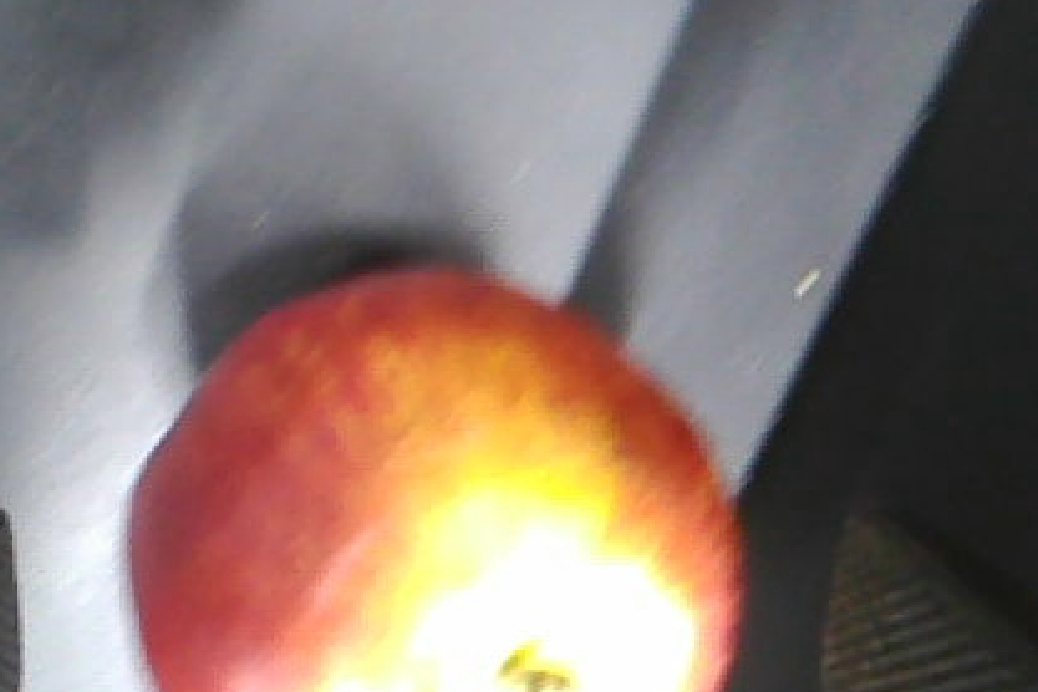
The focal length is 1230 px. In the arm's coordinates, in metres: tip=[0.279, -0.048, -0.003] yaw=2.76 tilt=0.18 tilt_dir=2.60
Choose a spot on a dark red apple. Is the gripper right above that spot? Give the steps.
Dark red apple: pixel (439, 578)
Spot straight below the gripper: (394, 474)
Offset right in the image ~ 0.004 m
Offset up in the image ~ -0.010 m
Image right, in the arm's axes = (cos(yaw), sin(yaw)) = (cos(2.76), sin(2.76)) = (-0.928, 0.372)
Image up, in the arm's axes = (-sin(yaw), cos(yaw)) = (-0.372, -0.928)
Move = offset right * image right + offset up * image up = 0.004 * (-0.928, 0.372) + (-0.010) * (-0.372, -0.928) = (0.000, 0.011) m
New position = tip + move = (0.279, -0.048) + (0.000, 0.011) = (0.279, -0.037) m
Length of the move = sqrt(0.000**2 + 0.011**2) = 0.011 m
Lined up (within 0.02 m)? 0.011 < 0.02, so yes
